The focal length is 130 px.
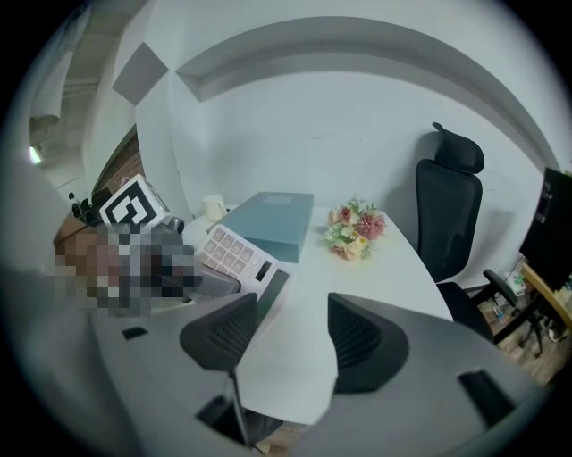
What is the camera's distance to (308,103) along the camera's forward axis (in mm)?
425

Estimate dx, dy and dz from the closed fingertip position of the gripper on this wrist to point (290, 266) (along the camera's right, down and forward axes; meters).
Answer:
(0.009, 0.037, 0.185)

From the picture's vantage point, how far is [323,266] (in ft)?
0.94

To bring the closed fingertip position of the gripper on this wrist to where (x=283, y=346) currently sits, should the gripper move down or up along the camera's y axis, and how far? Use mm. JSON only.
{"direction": "down", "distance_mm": 120}

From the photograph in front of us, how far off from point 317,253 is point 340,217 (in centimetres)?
10.6

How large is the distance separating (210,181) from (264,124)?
0.42 metres

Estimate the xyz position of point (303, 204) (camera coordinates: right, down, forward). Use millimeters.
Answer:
(45, -70, 435)

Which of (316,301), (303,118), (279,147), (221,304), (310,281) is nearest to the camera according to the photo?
(221,304)

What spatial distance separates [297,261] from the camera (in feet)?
0.97

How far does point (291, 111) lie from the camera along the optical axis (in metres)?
0.45

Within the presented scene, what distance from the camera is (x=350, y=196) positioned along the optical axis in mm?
570

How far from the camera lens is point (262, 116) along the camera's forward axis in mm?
484

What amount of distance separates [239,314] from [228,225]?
0.961 ft

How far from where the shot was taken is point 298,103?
43.0 cm

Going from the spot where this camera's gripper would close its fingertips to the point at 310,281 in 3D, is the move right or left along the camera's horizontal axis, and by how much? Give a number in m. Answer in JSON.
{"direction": "right", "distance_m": 0.048}

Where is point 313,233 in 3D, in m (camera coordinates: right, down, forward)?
(0.072, 0.022, 0.406)

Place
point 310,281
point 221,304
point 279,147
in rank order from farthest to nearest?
point 279,147 → point 310,281 → point 221,304

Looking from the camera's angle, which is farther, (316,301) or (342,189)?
(342,189)

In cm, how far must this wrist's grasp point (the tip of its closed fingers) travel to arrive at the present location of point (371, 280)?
23.0

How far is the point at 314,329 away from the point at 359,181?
1.868 ft

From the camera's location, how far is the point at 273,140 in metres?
0.53

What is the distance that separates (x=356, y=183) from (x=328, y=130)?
0.824 ft

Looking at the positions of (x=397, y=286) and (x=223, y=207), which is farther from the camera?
(x=223, y=207)

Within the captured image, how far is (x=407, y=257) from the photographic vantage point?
0.923 feet

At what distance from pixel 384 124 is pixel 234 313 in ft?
2.31

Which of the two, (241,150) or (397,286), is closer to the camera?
(397,286)

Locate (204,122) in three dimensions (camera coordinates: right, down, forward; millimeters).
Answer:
(-451, -546, 532)
